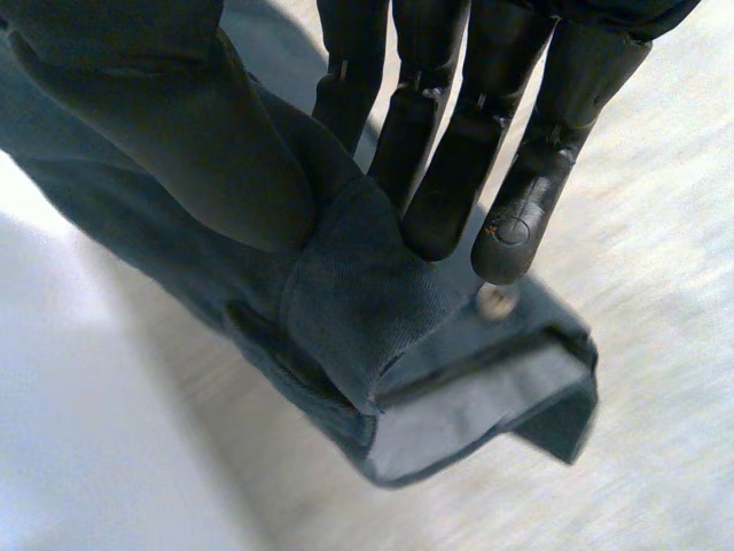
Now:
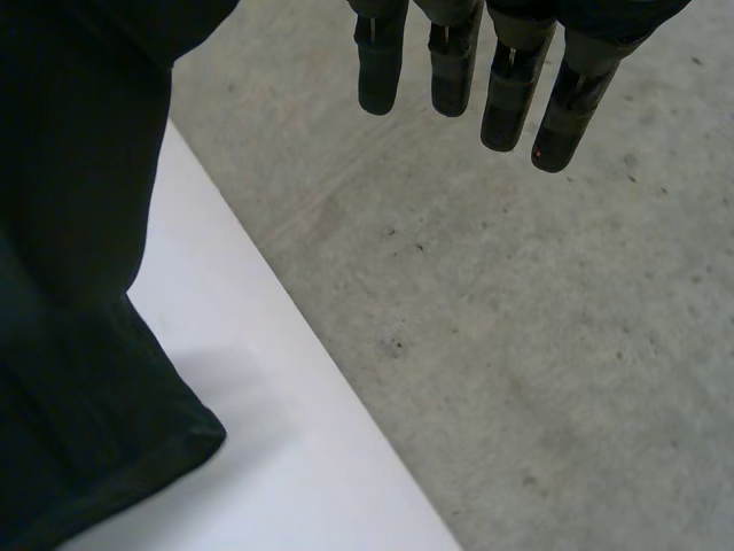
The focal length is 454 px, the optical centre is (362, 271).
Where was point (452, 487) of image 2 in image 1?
out of view
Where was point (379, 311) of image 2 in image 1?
[276, 479]
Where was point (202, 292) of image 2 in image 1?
[82, 487]
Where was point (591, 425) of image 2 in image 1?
out of view
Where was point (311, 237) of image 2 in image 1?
[213, 399]
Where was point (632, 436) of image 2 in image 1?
out of view
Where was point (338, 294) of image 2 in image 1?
[237, 460]
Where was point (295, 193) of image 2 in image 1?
[200, 354]
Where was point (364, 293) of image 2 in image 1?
[262, 459]
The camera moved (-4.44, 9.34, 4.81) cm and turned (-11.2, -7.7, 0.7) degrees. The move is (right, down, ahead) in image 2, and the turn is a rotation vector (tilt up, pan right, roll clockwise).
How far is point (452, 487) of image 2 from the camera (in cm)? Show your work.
Same point in image 1: out of view, so can't triangulate
Depth ≈ 50.7 cm
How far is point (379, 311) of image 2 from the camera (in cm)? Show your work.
Same point in image 1: (276, 479)
Lens distortion: small
With the camera's turn undone = (276, 479) rotated by (11.2, 7.7, -0.7) degrees = (344, 378)
Parallax in y = 378 - 311 = 67 px
Pixels from centre = 378 - 271 = 107 px
Depth = (focal length · move down - pixels from centre · move ahead) / parallax = (454 · 9.34 - 107 · 4.81) / 67 = (4240.36 - 514.67) / 67 = 3725.69 / 67 = 55.6 cm
